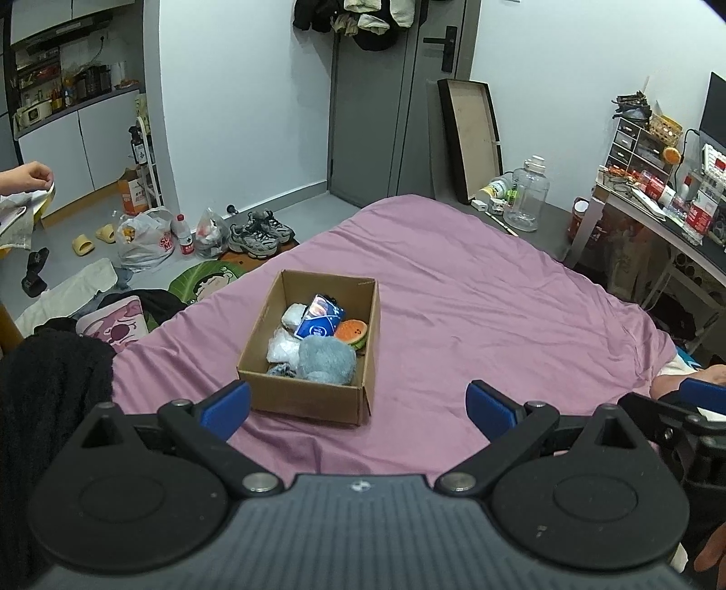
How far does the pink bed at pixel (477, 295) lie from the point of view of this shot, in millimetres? about 626 mm
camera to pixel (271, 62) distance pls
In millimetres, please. about 1215 mm
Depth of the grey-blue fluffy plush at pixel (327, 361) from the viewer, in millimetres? about 403 mm
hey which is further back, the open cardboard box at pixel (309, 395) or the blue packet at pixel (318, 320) the blue packet
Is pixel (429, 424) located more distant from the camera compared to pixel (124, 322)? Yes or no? no
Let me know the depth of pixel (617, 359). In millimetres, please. about 520 mm
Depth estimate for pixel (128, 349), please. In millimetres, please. about 475 mm
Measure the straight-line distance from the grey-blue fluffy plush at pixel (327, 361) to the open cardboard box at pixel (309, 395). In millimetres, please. about 49 mm
